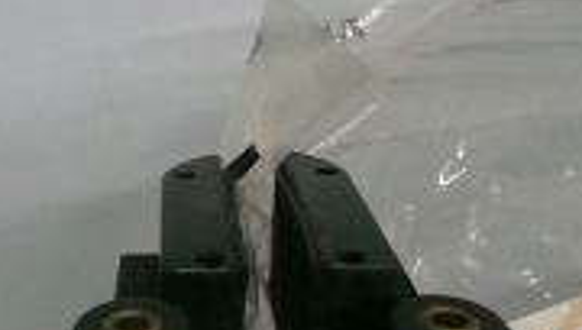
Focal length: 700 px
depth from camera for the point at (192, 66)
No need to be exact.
approx. 15 centimetres
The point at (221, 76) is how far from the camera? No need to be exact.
approx. 15 centimetres
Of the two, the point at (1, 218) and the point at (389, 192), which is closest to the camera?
the point at (1, 218)
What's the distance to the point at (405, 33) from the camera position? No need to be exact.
approx. 18 centimetres
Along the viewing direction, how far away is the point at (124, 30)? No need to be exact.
approx. 15 centimetres
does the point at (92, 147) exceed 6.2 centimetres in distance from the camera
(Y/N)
Y
